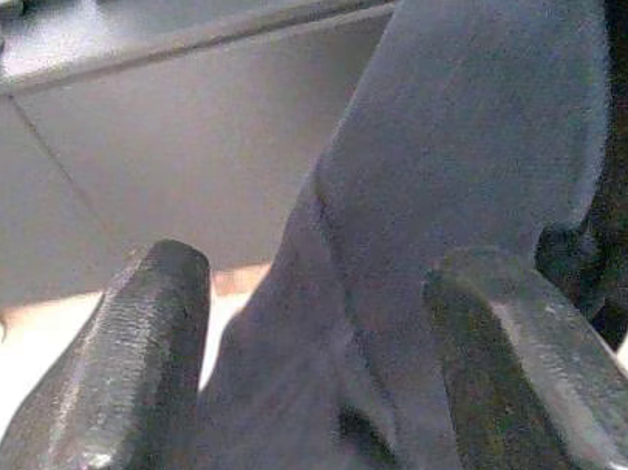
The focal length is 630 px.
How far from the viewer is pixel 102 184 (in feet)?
2.084

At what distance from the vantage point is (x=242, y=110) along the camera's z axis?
56.5 cm

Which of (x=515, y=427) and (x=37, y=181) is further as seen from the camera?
(x=37, y=181)

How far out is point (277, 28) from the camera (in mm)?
505

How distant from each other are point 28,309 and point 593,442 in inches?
43.98

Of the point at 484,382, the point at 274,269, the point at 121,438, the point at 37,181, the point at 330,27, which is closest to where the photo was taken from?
the point at 121,438

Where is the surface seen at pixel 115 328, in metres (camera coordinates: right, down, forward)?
(-0.021, 0.010, 0.066)

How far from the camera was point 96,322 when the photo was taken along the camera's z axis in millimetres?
68

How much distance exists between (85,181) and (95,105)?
10.6 centimetres

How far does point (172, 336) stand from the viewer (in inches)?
2.64

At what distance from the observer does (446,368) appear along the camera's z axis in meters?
0.093

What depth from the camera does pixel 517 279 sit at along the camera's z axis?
81 mm

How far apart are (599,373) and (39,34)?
60.5cm

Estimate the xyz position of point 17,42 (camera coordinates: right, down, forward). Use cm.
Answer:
(-27.7, -18.0, 56.4)

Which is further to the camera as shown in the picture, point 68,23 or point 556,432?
point 68,23

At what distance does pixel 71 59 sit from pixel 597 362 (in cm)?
53.7

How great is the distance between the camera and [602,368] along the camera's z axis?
6.6cm

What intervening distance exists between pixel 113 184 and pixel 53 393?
60.7cm

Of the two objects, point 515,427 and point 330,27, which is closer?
point 515,427

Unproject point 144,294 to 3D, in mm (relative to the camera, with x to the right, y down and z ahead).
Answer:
(-20, 7, 72)

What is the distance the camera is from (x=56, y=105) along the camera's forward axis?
552mm

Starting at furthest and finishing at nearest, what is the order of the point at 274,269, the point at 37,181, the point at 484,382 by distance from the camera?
the point at 37,181 > the point at 274,269 > the point at 484,382
